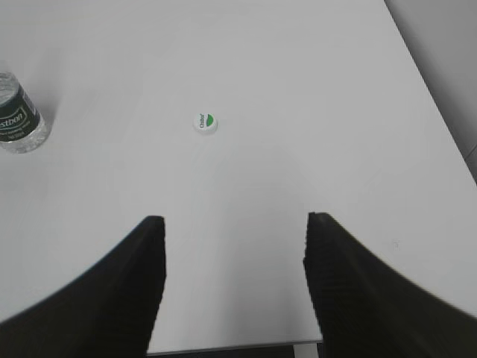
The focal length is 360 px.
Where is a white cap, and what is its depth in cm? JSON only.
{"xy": [206, 123], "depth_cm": 47.1}
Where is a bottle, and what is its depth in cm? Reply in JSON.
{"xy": [24, 128], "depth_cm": 42.8}
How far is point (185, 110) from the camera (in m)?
0.50
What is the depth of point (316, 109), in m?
0.50
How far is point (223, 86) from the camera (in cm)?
52.7
